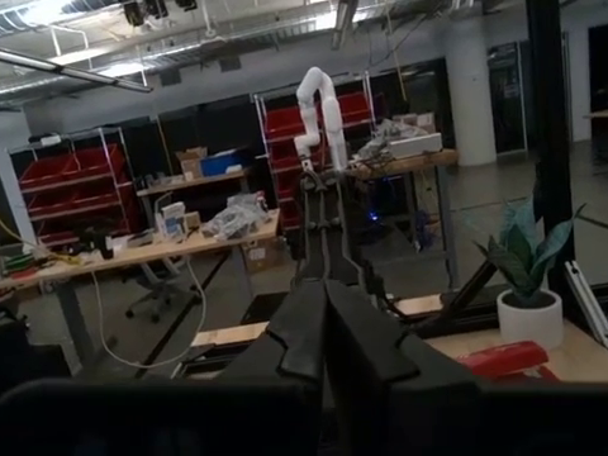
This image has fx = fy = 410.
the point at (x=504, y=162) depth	523 centimeters
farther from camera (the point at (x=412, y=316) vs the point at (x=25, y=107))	the point at (x=25, y=107)
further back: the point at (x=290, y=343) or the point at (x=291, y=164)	the point at (x=291, y=164)
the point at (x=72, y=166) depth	439 centimeters
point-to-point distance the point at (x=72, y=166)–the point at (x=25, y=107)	106 centimeters
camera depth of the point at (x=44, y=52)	414 centimeters
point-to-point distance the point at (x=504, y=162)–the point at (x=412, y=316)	507 centimeters
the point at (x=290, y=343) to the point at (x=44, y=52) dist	521 centimeters
